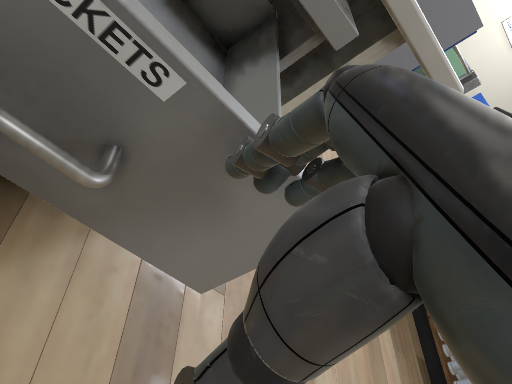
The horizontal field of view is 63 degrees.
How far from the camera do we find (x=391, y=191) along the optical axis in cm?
8.8

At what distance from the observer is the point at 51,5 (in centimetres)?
21.2

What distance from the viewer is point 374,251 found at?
87mm

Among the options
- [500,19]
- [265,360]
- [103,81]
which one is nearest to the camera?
[265,360]

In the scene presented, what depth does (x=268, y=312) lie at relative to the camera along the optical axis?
102mm

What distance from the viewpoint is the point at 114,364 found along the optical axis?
798mm

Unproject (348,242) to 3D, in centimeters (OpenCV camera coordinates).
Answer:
(1.9, 1.1, 8.7)

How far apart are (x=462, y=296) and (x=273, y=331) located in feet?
0.16

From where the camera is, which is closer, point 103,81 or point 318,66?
point 103,81

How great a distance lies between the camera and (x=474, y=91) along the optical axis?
5.11m

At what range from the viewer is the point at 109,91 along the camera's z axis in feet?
0.81

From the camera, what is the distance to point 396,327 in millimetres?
2088

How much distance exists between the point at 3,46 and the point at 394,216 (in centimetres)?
23.6

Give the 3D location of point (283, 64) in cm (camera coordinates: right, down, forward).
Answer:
(3.8, -17.6, 57.6)

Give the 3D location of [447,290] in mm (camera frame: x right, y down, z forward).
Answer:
(32, 17, 70)

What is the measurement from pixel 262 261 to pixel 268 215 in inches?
8.47

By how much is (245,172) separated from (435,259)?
15.8cm

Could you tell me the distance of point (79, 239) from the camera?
86.2 centimetres

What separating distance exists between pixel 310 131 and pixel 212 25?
575 millimetres

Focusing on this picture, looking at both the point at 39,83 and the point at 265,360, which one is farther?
the point at 39,83

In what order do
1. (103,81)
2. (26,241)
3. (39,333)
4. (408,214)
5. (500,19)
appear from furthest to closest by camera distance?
1. (500,19)
2. (26,241)
3. (39,333)
4. (103,81)
5. (408,214)

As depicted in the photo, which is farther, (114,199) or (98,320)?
(98,320)
